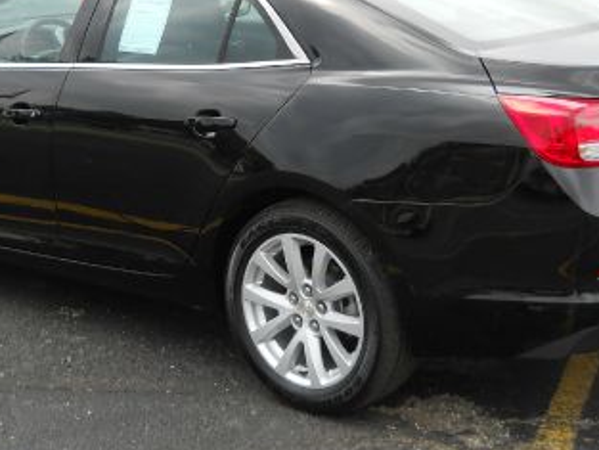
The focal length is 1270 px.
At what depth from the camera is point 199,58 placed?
4.41 meters

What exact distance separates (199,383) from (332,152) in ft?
3.48

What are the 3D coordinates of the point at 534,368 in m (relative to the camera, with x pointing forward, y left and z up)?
(4.62, -0.84, -0.51)

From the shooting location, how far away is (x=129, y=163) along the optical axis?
14.7ft

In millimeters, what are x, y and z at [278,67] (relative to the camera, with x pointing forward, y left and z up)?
(4180, 70, 519)

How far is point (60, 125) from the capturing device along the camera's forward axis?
4.70m

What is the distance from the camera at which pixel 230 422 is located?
417cm

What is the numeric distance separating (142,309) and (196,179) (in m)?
1.17

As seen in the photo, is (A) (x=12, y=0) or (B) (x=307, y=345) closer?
(B) (x=307, y=345)

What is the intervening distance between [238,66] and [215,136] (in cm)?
26

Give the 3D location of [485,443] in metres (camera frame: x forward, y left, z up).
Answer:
(4.00, -0.57, -0.67)

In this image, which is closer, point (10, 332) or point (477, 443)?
point (477, 443)

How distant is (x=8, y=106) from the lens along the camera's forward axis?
4900 millimetres

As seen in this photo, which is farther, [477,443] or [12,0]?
[12,0]

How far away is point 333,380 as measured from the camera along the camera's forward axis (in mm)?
4104

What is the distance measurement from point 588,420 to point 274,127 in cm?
138

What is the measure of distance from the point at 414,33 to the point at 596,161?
30.5 inches

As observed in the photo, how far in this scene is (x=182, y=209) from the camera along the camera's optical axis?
172 inches

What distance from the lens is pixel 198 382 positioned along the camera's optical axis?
4507mm

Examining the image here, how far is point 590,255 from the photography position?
3.60 m

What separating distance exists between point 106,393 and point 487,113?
1.67 m
